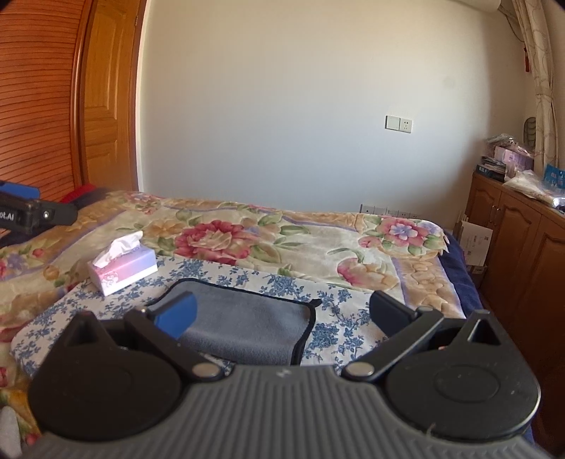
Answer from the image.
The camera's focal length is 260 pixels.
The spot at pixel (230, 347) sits 32 cm from the camera.
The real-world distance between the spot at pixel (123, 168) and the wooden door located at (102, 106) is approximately 48 cm.
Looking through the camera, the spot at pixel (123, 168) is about 154 cm away.
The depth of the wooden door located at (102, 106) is 121 cm.
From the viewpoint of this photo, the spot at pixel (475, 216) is 121 cm away.
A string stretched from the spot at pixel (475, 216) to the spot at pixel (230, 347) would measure 149 cm.
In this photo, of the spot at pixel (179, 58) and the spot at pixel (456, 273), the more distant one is the spot at pixel (179, 58).
